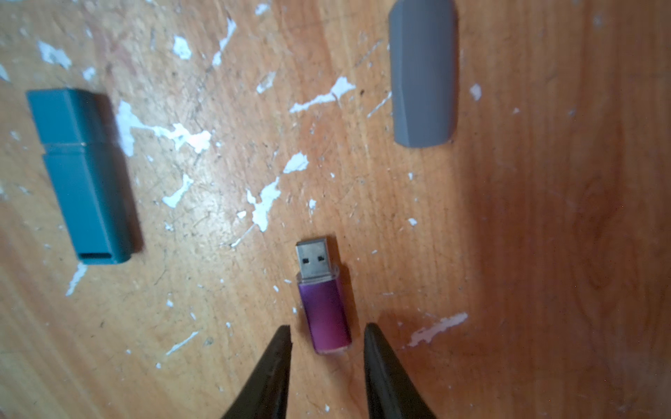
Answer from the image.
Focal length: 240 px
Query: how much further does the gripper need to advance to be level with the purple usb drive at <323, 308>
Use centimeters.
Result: 0.6 centimetres
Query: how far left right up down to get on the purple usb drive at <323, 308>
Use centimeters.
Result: left by 0.3 centimetres, then up by 0.9 centimetres
